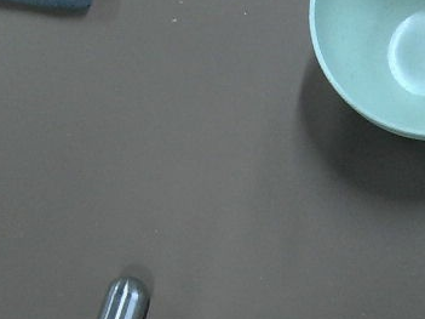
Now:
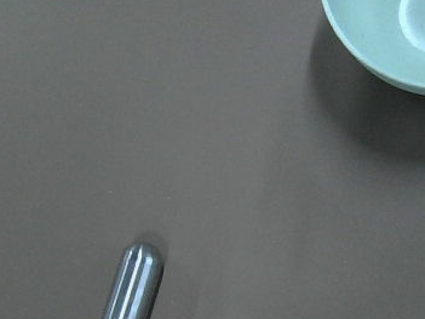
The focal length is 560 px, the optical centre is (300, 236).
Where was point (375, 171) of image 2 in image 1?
[363, 209]
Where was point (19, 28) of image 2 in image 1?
[7, 56]
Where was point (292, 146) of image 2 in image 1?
[280, 182]
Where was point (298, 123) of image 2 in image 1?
[287, 159]
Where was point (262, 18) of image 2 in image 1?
[252, 54]
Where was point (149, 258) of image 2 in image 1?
[135, 294]
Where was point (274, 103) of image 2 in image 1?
[263, 139]
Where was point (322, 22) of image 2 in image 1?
[312, 60]
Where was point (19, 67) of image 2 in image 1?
[6, 95]
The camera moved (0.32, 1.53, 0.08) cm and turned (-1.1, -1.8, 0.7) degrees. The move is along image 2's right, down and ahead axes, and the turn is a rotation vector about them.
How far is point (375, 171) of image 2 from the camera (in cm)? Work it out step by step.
In image 1: (363, 209)
Lens distortion: small
Without the rotation = (363, 209) rotated by (1.1, 1.8, -0.7) degrees = (381, 197)
Parallax in y = 197 − 171 = 26 px
Pixels from centre = 197 − 236 = -39 px
Depth = (focal length × move down − pixels from centre × move ahead) ÷ parallax = (560 × 1.53 − (-39) × 0.08) ÷ 26 = (856.8 − (-3.12)) ÷ 26 = 859.92 ÷ 26 = 33.1 cm
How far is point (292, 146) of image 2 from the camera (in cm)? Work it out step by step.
In image 1: (280, 182)
Lens distortion: small
Without the rotation = (280, 182) rotated by (1.1, 1.8, -0.7) degrees = (297, 171)
Parallax in y = 171 − 146 = 25 px
Pixels from centre = 171 − 236 = -65 px
Depth = (focal length × move down − pixels from centre × move ahead) ÷ parallax = (560 × 1.53 − (-65) × 0.08) ÷ 25 = (856.8 − (-5.2)) ÷ 25 = 862 ÷ 25 = 34.5 cm
